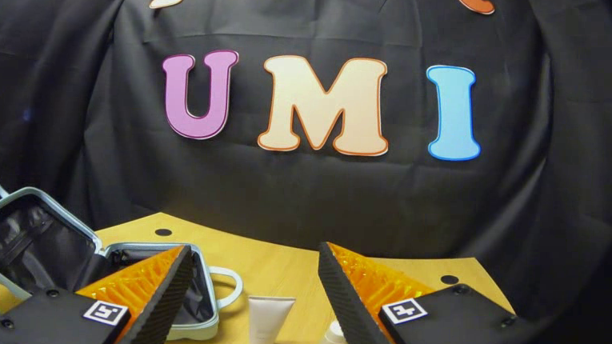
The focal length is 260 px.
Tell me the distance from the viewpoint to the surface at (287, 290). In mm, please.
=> Roughly 534 mm
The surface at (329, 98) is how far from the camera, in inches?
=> Roughly 27.3 in
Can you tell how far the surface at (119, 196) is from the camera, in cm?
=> Roughly 84.6 cm
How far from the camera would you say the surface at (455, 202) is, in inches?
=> Roughly 25.2 in
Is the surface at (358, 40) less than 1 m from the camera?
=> Yep
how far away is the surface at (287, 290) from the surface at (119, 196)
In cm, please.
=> Roughly 80.0 cm
